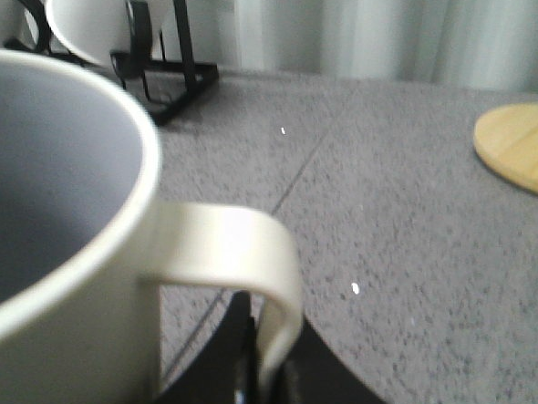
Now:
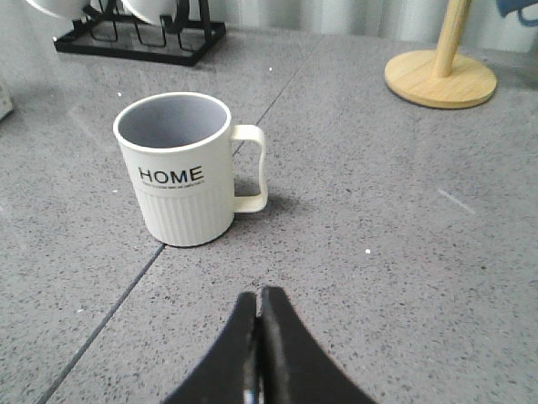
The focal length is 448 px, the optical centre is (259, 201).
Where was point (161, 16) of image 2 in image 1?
[112, 54]
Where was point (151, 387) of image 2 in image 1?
out of view
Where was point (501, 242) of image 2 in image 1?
out of view
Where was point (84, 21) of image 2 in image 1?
hidden
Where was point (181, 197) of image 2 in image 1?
out of view
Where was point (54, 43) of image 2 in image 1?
out of view
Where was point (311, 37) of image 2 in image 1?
[341, 84]
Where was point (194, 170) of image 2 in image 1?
out of view
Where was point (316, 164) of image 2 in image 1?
[387, 339]
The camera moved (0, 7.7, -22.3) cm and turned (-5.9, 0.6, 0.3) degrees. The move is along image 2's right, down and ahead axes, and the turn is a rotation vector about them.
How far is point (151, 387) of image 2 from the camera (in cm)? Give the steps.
Match in image 1: out of view, so can't triangulate
Depth ≈ 27.2 cm
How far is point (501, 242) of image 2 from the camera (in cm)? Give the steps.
Match in image 1: out of view, so can't triangulate
Depth ≈ 35.0 cm
